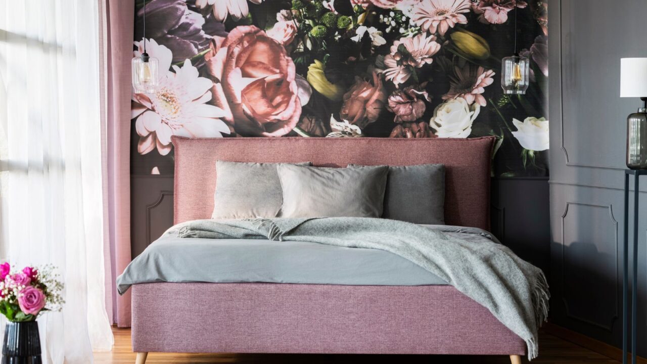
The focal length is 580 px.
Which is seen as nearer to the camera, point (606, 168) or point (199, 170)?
point (606, 168)

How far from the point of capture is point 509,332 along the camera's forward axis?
8.76ft

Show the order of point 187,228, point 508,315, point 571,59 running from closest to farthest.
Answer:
point 508,315, point 187,228, point 571,59

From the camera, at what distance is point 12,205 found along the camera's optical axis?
8.04 feet

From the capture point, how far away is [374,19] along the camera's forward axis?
399 centimetres

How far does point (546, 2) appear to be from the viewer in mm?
3938

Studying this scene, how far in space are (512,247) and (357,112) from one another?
1422 mm

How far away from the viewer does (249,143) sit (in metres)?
3.95

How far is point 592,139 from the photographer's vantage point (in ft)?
11.3

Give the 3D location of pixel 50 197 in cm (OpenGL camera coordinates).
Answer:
(-128, -7, -272)

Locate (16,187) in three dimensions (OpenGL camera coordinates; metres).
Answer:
(-1.32, -0.03, -2.49)

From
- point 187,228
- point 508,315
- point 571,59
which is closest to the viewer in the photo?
point 508,315

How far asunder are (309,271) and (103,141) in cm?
172

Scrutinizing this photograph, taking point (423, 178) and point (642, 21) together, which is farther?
point (423, 178)

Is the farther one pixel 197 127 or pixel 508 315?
pixel 197 127

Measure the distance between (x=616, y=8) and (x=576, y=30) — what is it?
0.39 metres

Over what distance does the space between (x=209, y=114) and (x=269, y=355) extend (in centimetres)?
171

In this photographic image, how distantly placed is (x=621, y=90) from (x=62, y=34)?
2676 mm

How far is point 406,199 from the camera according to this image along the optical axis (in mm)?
3717

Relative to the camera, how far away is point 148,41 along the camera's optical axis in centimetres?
399

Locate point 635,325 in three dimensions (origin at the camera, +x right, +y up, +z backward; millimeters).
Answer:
(1382, -637, -2561)

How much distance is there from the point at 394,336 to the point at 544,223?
70.0 inches

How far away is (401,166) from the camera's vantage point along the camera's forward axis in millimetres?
3865
